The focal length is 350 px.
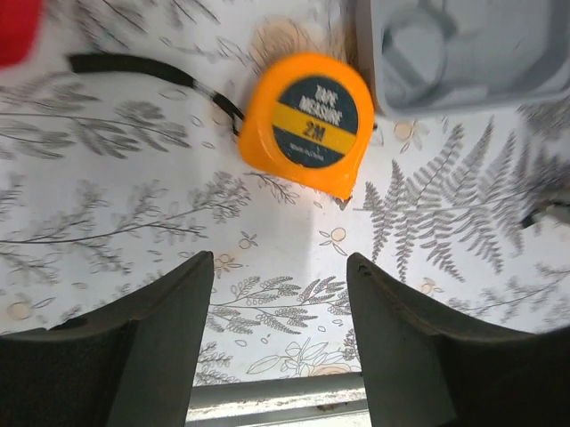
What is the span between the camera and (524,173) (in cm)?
21.6

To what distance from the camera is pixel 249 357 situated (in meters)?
0.196

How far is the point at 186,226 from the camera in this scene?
170mm

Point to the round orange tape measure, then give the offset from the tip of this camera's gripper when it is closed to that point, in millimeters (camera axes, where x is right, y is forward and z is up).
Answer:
(307, 121), offset (13, 3, 61)

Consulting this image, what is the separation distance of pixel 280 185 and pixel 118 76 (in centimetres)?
8.7

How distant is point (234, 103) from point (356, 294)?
0.102 meters

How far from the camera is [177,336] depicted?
10.3 cm

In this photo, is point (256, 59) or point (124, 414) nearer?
point (124, 414)

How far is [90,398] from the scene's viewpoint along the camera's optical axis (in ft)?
0.197

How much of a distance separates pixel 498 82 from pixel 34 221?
24.2 centimetres

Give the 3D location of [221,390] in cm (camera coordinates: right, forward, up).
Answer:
(-3.8, 19.7, -9.9)

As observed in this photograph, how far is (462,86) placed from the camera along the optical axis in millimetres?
170

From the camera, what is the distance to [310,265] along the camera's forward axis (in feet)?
0.631

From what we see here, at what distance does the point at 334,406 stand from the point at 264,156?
0.169 metres

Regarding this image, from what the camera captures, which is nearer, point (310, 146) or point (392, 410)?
point (392, 410)

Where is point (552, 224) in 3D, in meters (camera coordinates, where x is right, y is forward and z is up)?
(0.180, 0.232, -0.004)

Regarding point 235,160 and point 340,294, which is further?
point 340,294

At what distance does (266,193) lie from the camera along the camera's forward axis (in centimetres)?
17.6
